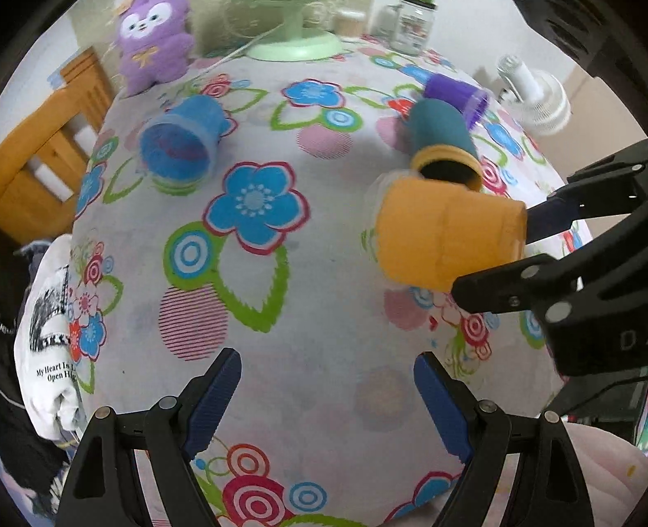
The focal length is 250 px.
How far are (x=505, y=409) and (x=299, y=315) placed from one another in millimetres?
195

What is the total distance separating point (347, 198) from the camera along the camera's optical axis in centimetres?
20.6

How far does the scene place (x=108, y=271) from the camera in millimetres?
166

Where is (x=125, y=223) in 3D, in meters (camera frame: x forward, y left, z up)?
(0.184, 0.189, 0.042)

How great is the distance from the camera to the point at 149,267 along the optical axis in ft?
0.563

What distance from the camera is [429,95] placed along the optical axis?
256mm

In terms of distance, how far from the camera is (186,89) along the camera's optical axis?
0.888 feet

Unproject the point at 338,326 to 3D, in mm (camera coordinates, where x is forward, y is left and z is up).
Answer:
(168, -10, -43)

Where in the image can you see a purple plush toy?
(157, 40)

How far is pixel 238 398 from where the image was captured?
0.473 feet

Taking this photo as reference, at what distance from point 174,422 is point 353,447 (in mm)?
127

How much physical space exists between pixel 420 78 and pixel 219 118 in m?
0.336

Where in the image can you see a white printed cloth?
(48,325)

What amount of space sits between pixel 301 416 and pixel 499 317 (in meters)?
0.181

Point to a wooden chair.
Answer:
(48, 132)

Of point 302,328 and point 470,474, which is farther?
point 302,328

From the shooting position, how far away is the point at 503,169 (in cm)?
25.1

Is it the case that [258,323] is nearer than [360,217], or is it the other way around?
[258,323]

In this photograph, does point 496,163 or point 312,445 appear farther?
point 496,163

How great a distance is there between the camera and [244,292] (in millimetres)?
171

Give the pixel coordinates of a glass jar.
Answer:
[413, 25]
